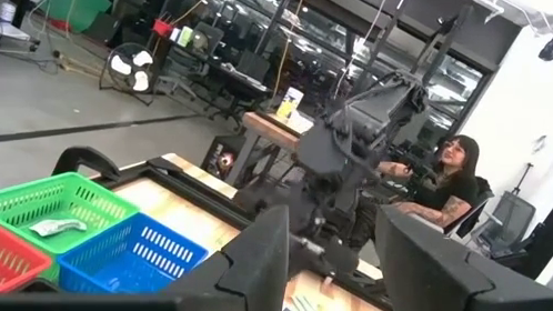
Find the distance between the surface at (504,309) and the camera. Give it in cm. -> It's roughly 5 centimeters from the lens.
If I'm looking through this camera, how far away is the surface at (189,47) (cm)? -> The camera is 393 centimeters from the surface at (189,47).
Is the surface at (341,150) set back farther from the camera than the surface at (23,9)? (Y/N) -> N
The surface at (200,128) closer than the surface at (540,84)? (Y/N) -> N
